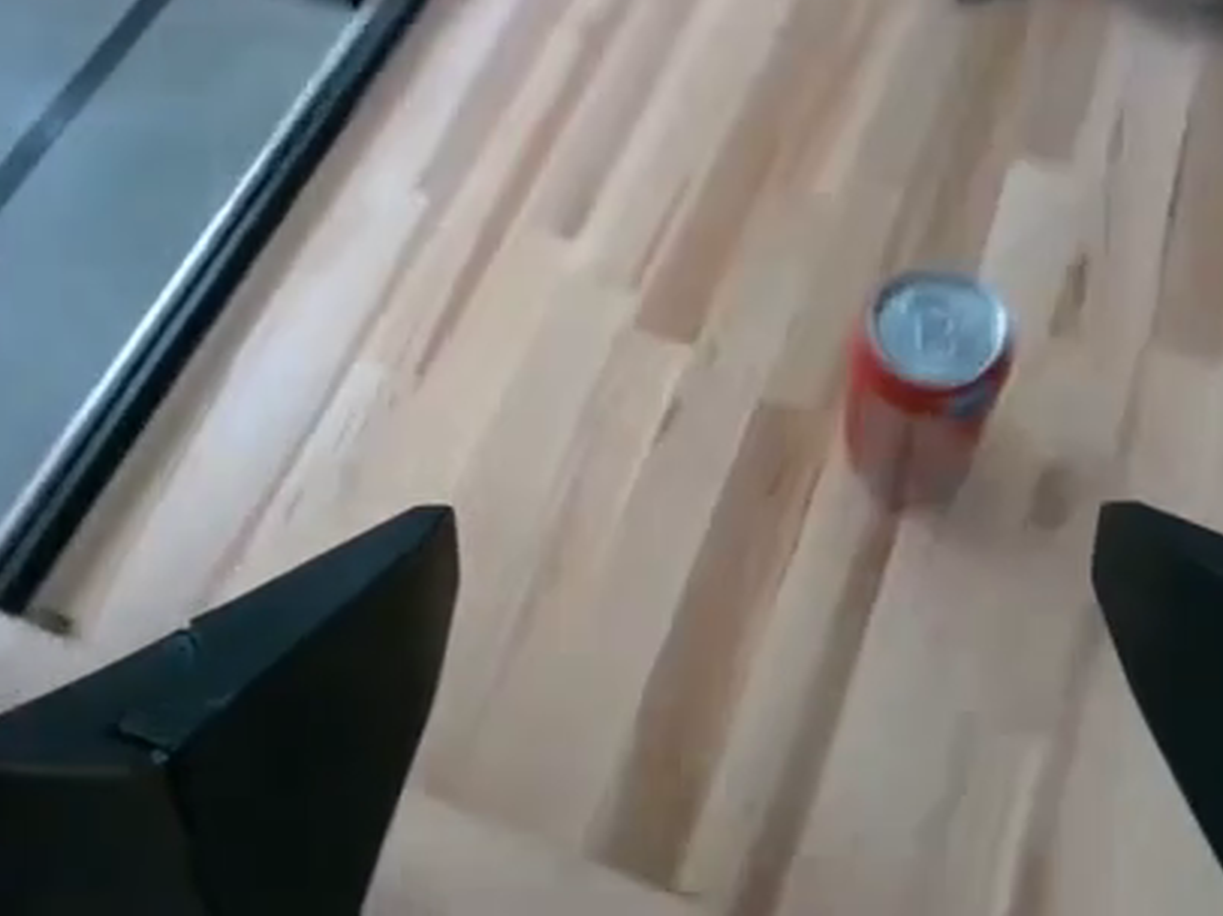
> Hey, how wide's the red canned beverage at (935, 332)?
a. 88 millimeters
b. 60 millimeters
b. 60 millimeters
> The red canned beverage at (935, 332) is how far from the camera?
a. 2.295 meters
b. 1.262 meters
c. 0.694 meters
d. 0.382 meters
d. 0.382 meters
